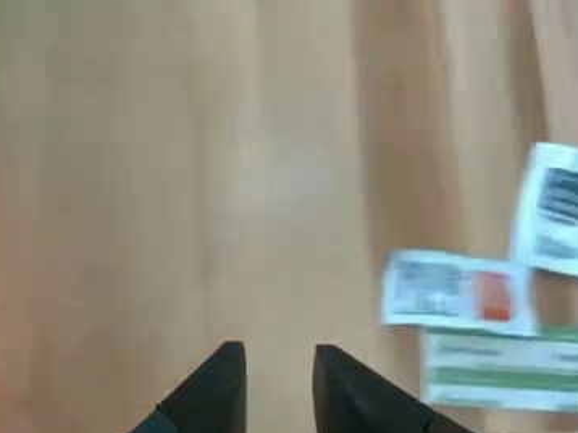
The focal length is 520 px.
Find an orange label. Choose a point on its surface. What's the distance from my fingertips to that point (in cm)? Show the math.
Where the fingertips would meet: pixel (290, 373), depth ≈ 11.0 cm
Orange label: pixel (491, 283), depth ≈ 21.6 cm
Ahead = object depth - fingertip depth = 21.6 - 11.0 = 10.6 cm
Right of the fingertips ≈ 9.3 cm
Down from the fingertips ≈ -1.9 cm
Distance = √(ahead² + right² + down²) = √(10.6² + 9.3² + (-1.9)²) = 14.2 cm
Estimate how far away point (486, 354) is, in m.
0.210
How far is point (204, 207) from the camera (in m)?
0.213
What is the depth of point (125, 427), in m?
0.196
